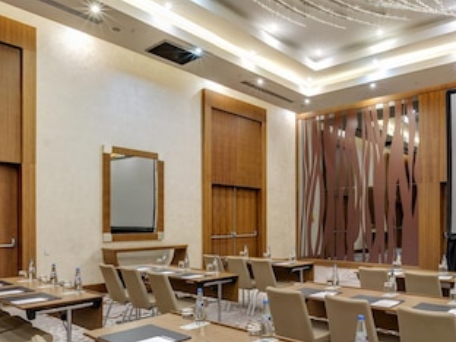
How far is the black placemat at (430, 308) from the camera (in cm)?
323.1
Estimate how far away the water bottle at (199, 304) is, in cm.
269.2
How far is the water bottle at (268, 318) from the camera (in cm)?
240.2
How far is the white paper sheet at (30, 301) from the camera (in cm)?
340.2
